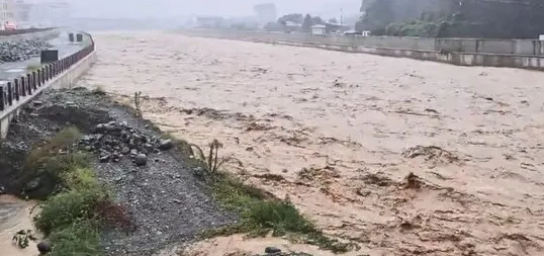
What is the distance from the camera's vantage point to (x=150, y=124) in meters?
15.5

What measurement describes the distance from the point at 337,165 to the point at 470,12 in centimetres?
3895

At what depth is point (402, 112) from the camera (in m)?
19.9

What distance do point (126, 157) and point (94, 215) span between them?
8.74ft

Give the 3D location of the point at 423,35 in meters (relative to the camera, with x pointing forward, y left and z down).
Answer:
(49.41, -11.38, -6.93)

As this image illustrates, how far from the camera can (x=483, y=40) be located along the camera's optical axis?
34.9m

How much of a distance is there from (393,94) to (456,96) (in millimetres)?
2296

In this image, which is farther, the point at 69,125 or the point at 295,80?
the point at 295,80

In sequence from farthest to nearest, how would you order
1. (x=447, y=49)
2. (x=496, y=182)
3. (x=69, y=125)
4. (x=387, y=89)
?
(x=447, y=49) → (x=387, y=89) → (x=69, y=125) → (x=496, y=182)

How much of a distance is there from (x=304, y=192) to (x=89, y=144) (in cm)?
408

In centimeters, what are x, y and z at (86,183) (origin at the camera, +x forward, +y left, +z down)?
(1006, 279, 84)

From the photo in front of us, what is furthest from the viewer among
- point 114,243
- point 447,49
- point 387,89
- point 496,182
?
point 447,49

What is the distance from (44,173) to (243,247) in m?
4.62

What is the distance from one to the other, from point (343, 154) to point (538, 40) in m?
21.0

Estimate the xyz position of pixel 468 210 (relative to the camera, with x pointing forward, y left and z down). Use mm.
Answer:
(10287, -3083, 1300)

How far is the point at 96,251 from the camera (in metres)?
8.12

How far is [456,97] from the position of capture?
23152 millimetres

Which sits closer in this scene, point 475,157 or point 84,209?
point 84,209

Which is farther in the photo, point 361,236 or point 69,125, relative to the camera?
point 69,125

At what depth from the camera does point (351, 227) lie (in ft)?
31.3

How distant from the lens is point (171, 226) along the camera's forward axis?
8976 millimetres

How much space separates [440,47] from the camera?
3906 cm

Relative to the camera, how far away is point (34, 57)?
3516cm
